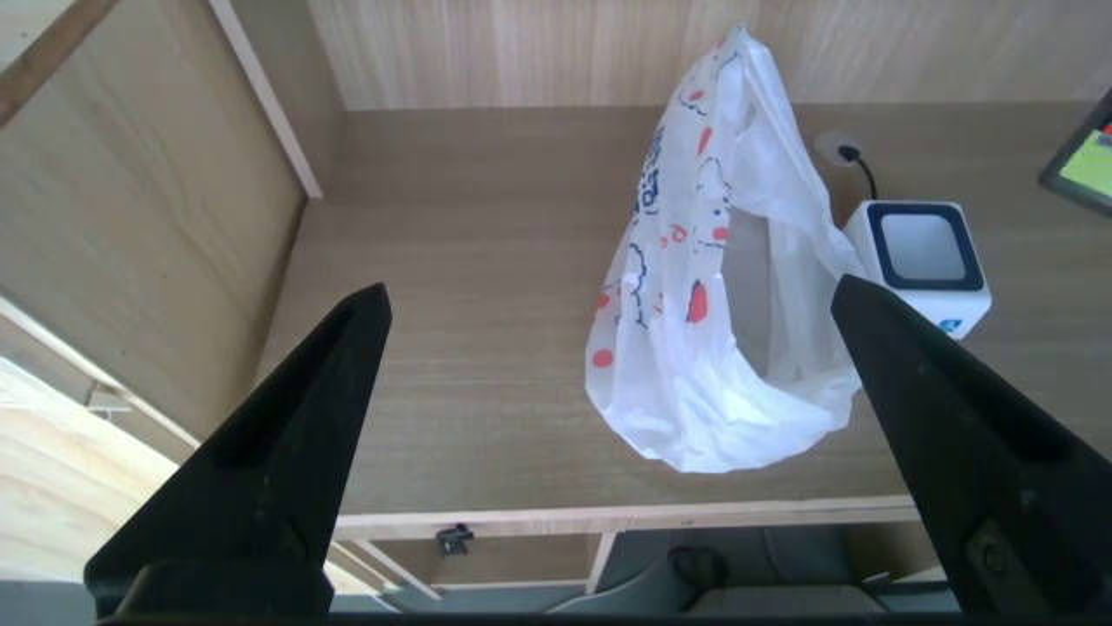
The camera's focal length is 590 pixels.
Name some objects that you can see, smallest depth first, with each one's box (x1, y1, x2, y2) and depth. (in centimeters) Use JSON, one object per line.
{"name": "white plastic bag", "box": [586, 26, 864, 473], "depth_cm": 37.0}
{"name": "white cube device", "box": [843, 200, 992, 339], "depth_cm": 49.6}

